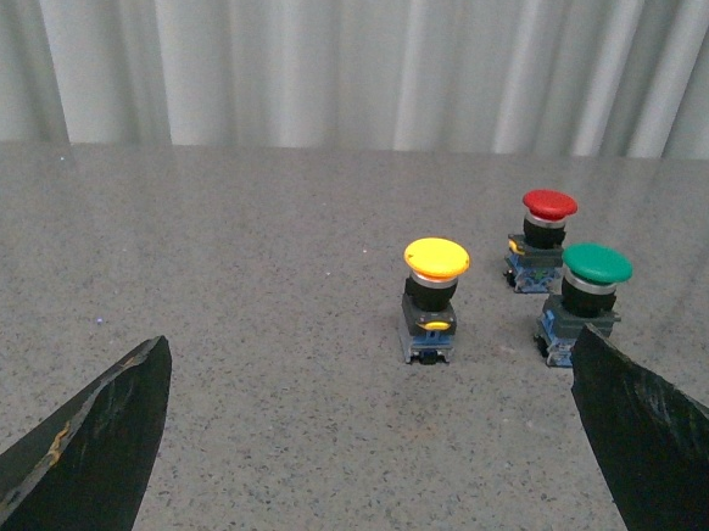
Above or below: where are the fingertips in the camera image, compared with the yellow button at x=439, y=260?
The fingertips appear below the yellow button at x=439, y=260 in the camera image.
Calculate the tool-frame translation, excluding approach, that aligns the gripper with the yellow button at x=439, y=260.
Go 6.2 cm right and 8.1 cm down.
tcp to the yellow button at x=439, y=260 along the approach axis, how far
Close to 16.7 cm.
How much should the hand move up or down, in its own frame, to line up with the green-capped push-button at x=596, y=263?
It's 8.1 cm down.
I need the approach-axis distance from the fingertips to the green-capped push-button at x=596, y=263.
That'd be 16.2 cm.
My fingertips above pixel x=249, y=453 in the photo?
Yep.
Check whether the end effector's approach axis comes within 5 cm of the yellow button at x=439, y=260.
Nope.
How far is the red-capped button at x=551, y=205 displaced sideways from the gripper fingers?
From here, 16.1 cm right.
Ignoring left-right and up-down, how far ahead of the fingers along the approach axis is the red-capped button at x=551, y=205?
24.4 cm.
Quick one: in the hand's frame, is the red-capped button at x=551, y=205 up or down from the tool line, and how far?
Go 8.2 cm down.
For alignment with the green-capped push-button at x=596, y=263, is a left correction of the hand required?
Nope.
